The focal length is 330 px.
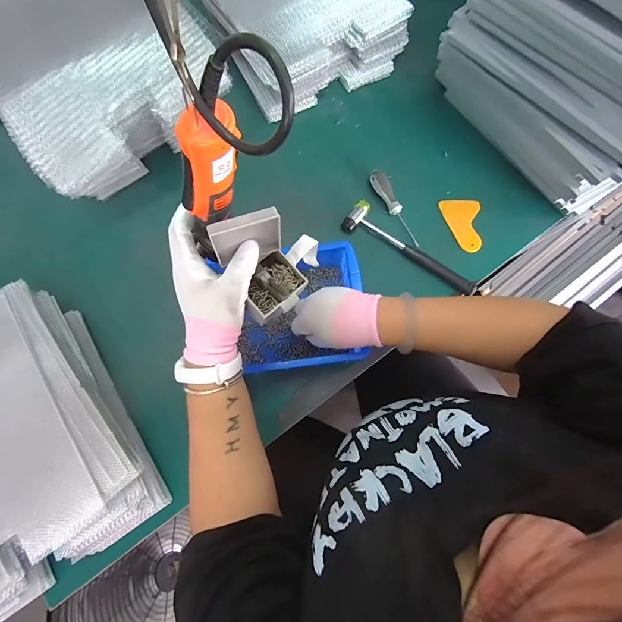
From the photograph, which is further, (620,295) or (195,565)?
(620,295)

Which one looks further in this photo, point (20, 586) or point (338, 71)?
point (338, 71)

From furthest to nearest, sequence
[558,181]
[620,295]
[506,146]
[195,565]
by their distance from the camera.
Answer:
[620,295] > [506,146] > [558,181] > [195,565]

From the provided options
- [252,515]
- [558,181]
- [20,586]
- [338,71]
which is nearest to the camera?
[252,515]

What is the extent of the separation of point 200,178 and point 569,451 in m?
0.337

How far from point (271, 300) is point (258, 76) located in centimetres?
48.9

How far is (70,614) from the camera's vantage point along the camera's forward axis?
708mm

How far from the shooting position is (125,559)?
77.9 cm

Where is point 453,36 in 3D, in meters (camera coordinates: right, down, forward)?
(0.218, -0.419, 0.506)

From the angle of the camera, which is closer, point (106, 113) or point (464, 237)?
point (106, 113)

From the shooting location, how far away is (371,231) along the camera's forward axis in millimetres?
572

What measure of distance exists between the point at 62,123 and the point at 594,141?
704 mm

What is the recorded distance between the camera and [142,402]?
23.49 inches

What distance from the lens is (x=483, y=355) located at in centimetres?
38.2

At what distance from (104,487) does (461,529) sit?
400mm

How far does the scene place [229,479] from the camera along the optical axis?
331 mm

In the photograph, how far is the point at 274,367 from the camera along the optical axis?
0.455 meters

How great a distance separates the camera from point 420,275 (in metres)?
0.562

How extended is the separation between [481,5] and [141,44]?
1.523ft

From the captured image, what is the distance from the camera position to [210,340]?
32.0 cm

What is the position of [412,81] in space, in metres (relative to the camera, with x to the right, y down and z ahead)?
(0.205, -0.462, 0.667)

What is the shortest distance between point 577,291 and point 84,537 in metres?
1.060

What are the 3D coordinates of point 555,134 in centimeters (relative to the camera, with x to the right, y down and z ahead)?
(35.0, -25.3, 47.4)
